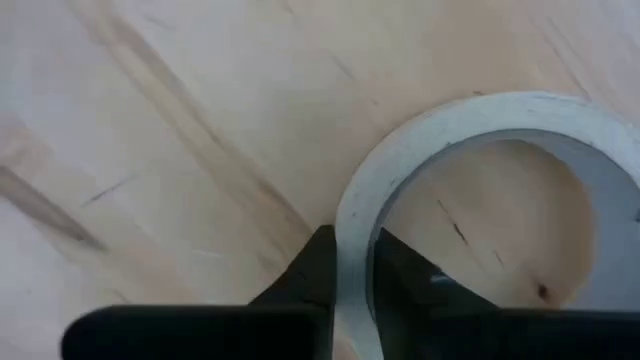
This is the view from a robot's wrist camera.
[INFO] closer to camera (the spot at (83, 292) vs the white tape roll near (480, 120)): The white tape roll near (480, 120).
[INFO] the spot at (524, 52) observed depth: 0.099 m.
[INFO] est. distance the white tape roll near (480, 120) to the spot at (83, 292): 0.136 m.
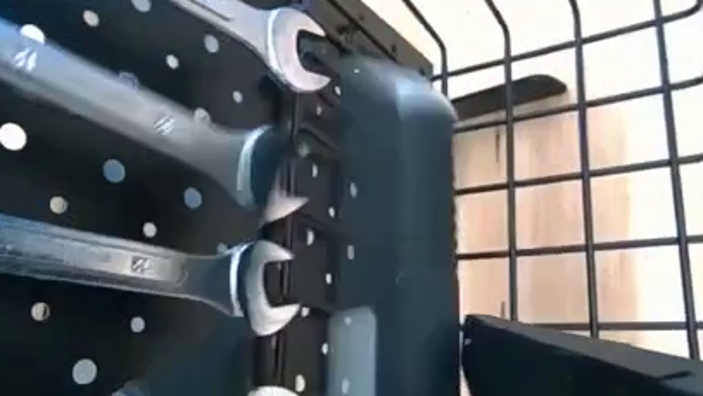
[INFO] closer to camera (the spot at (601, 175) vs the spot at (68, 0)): The spot at (68, 0).
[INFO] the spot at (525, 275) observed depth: 0.257 m.
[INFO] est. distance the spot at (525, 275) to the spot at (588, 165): 0.055 m.
